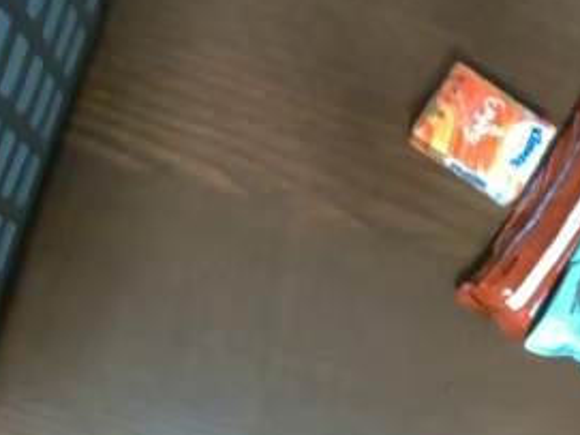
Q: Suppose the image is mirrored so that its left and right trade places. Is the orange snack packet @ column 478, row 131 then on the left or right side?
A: left
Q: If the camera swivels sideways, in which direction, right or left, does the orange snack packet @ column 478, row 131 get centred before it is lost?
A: right
